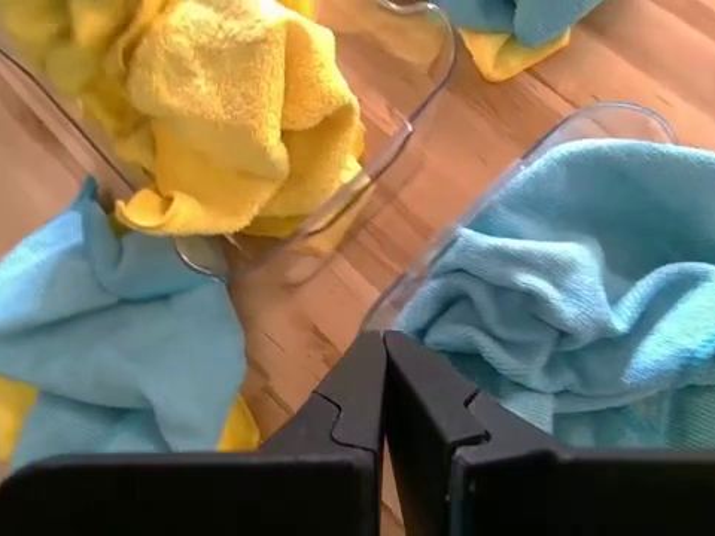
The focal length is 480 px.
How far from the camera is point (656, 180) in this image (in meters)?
0.209

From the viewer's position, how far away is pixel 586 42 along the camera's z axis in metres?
0.328

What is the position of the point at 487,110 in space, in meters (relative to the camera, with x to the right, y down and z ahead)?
(0.088, -0.106, 0.328)

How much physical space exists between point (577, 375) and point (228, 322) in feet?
0.636

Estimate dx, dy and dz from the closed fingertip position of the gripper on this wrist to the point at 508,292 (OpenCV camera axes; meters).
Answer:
(0.057, -0.008, 0.097)

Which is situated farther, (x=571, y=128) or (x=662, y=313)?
(x=571, y=128)

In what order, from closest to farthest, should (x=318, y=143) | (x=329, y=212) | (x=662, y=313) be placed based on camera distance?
(x=662, y=313)
(x=318, y=143)
(x=329, y=212)

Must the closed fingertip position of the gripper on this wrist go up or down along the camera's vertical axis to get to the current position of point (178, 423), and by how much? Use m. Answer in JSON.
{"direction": "down", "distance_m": 0.065}

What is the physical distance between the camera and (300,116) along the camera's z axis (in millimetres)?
237

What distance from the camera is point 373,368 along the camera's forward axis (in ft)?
0.274

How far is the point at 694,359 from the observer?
17.6 cm

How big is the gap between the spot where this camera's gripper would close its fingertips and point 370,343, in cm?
1.5

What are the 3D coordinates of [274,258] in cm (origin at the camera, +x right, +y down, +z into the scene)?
(-5.6, -0.7, 32.6)

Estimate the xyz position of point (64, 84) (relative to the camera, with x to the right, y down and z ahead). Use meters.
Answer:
(-0.177, -0.111, 0.283)

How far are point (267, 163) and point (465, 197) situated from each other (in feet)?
0.460

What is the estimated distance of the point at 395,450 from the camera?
89mm

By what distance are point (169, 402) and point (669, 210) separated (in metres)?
0.259

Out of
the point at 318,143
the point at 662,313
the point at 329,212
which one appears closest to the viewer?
the point at 662,313

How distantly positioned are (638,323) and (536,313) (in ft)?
0.136

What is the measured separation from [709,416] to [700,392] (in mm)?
10

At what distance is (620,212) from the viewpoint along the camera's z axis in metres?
0.221

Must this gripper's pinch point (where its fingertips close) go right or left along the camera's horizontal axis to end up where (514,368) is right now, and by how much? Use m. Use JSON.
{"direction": "right", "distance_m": 0.060}

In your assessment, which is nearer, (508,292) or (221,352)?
(508,292)

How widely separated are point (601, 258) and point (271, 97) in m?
0.167

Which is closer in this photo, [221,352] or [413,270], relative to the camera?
[221,352]

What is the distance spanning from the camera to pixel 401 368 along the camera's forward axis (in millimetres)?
84

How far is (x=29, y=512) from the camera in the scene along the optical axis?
33mm
